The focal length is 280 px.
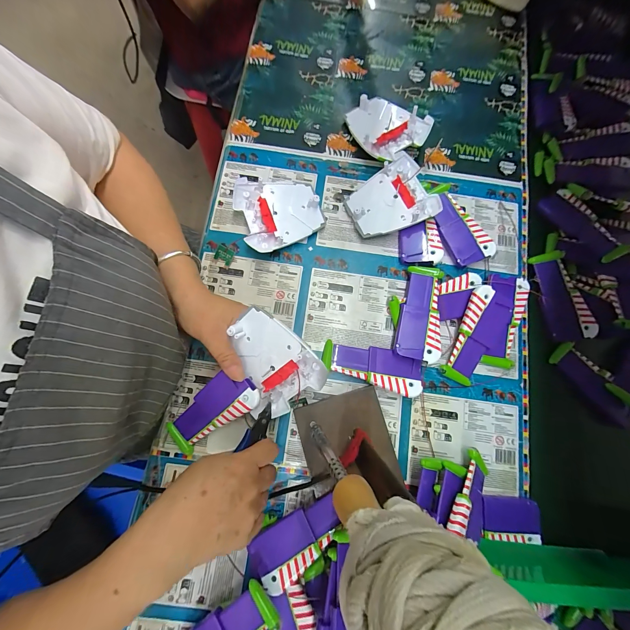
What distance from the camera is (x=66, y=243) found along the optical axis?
7.25 inches

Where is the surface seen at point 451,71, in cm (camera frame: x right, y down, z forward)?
(21.6, -38.5, 43.6)

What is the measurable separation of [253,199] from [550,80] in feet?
1.675

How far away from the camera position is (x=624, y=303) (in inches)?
14.43

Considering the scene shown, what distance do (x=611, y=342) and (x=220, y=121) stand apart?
94.2cm

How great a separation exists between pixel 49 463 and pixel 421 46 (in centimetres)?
68.9

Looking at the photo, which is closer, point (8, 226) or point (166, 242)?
point (8, 226)

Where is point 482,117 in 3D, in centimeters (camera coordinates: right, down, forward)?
(25.8, -30.4, 42.4)

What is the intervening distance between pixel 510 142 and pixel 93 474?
641mm

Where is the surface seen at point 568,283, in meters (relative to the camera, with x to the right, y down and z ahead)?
(0.339, -0.043, 0.368)

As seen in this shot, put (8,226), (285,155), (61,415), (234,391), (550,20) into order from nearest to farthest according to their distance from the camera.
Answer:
(8,226) < (61,415) < (234,391) < (285,155) < (550,20)

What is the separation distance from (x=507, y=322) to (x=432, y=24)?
49.5 centimetres

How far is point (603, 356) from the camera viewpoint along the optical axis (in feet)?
1.305

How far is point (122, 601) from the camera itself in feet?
0.619

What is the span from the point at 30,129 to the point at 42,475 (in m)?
0.226

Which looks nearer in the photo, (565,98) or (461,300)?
(461,300)

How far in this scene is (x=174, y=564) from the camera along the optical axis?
0.197 m

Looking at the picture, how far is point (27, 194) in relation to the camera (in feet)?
0.551

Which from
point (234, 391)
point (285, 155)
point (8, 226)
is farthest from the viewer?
point (285, 155)

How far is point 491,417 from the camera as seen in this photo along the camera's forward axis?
1.117ft

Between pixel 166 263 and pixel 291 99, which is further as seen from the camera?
pixel 291 99

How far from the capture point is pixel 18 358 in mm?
172

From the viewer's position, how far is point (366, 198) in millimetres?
379
